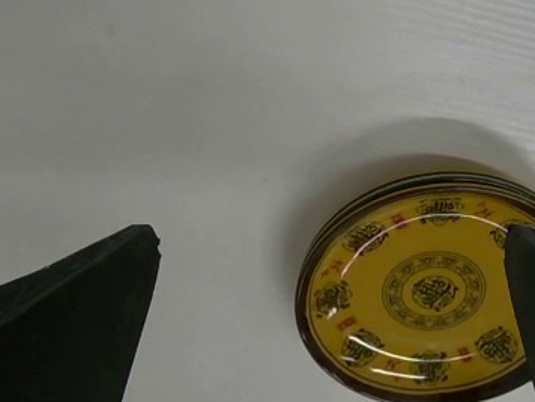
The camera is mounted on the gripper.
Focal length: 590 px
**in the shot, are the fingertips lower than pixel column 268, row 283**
No.

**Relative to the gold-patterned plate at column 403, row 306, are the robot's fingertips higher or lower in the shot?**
In the shot, the robot's fingertips appear higher than the gold-patterned plate at column 403, row 306.

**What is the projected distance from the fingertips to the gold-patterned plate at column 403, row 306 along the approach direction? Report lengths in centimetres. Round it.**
6 centimetres more.

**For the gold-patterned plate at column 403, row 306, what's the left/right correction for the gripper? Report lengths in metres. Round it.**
Roughly 0.04 metres to the right.

